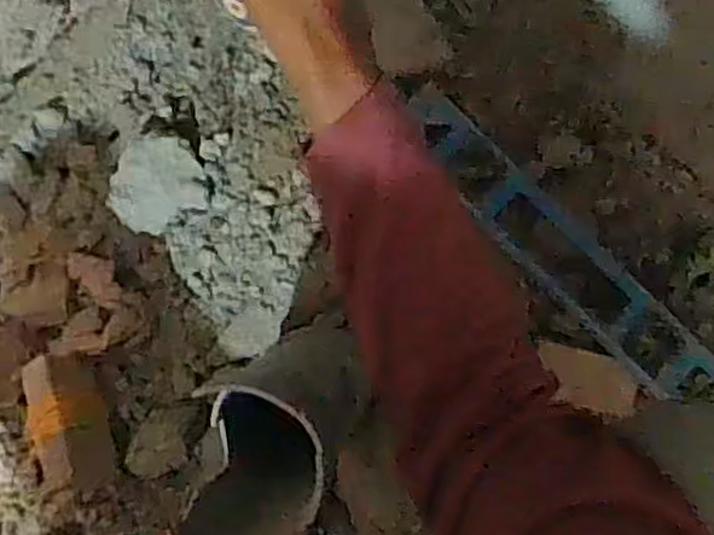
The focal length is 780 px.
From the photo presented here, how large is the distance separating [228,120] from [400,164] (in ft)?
1.337

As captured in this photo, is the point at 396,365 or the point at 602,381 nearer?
the point at 396,365

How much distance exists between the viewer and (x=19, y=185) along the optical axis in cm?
78.9

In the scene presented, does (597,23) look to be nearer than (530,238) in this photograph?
Yes

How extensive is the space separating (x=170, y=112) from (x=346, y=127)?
45.3cm

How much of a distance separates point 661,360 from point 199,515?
16.49 inches

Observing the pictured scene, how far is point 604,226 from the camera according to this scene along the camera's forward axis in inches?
27.18

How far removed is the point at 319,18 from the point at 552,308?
445 millimetres

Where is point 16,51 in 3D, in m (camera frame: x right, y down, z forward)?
(-0.260, -0.167, 0.636)

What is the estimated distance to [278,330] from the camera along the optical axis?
703mm

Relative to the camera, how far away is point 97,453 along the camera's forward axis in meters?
0.740

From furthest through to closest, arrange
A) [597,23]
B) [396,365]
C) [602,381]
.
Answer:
[602,381]
[597,23]
[396,365]

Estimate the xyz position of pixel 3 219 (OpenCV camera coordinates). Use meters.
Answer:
(-0.331, -0.047, 0.786)

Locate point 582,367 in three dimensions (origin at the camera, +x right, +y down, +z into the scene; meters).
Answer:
(0.203, 0.090, 0.687)

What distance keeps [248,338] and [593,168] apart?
1.133 ft

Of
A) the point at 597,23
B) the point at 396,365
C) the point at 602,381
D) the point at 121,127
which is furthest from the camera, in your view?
the point at 121,127

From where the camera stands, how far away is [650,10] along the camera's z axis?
46.1cm

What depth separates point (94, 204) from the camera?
2.587ft

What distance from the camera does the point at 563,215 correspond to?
27.05 inches

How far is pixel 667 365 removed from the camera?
673 mm

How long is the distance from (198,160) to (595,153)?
356mm

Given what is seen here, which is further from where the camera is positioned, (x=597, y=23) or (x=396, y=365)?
(x=597, y=23)

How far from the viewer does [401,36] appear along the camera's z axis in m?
0.687
